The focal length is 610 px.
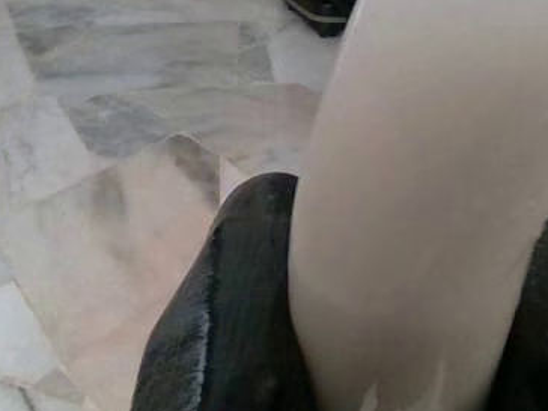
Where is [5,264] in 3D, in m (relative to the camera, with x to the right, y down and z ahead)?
(-0.408, 0.089, 0.940)

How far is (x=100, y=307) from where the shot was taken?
0.894 m

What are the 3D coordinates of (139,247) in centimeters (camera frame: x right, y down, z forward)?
(-21.4, 6.7, 97.6)

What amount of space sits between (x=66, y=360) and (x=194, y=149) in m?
0.468

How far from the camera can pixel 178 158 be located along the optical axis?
1134mm

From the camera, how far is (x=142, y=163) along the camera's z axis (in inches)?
44.05

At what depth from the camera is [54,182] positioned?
1.072 meters

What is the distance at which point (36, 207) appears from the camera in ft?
3.376

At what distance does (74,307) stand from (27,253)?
136 millimetres

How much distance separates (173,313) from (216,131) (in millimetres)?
1147

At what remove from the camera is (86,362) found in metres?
0.834

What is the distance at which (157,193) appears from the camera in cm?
106.7

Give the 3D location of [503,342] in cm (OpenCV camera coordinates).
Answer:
(2.3, 1.4, 5.9)

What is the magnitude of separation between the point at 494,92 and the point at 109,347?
85.2 cm

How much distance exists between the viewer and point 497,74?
0.061 metres

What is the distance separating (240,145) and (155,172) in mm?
170

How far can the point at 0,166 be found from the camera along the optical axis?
1092 millimetres
